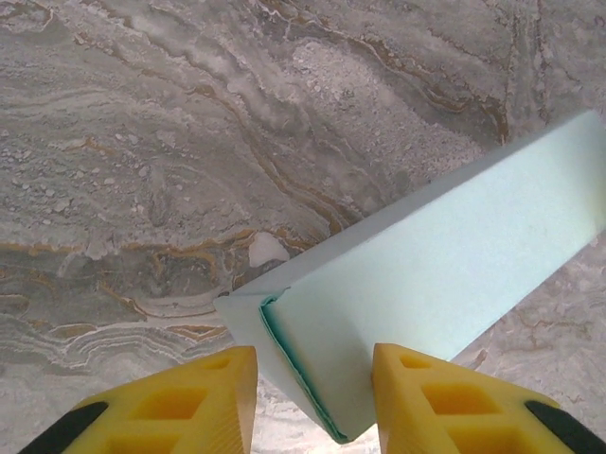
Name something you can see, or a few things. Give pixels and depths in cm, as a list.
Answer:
- box (446, 254): 11.1 cm

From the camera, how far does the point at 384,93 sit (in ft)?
0.783

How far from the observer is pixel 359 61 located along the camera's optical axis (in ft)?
0.774

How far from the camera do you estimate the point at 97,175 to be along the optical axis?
174mm

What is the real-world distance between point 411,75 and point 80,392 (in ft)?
0.846

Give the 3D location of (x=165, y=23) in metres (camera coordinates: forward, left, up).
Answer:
(0.197, 0.076, 0.109)

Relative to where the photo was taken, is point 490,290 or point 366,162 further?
point 366,162

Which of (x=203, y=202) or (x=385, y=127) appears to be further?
(x=385, y=127)

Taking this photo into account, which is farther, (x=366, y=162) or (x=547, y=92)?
(x=547, y=92)

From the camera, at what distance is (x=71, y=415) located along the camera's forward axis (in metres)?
0.061

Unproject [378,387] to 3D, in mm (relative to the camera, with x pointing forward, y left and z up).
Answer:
(86, -16, -37)

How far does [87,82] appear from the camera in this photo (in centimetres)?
17.9

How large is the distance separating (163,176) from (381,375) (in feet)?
0.481

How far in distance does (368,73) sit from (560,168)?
0.461 feet

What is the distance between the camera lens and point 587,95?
0.311 m

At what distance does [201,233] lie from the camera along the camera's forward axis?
7.32 inches

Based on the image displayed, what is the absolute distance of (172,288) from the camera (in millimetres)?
177

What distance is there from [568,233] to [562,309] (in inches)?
6.71
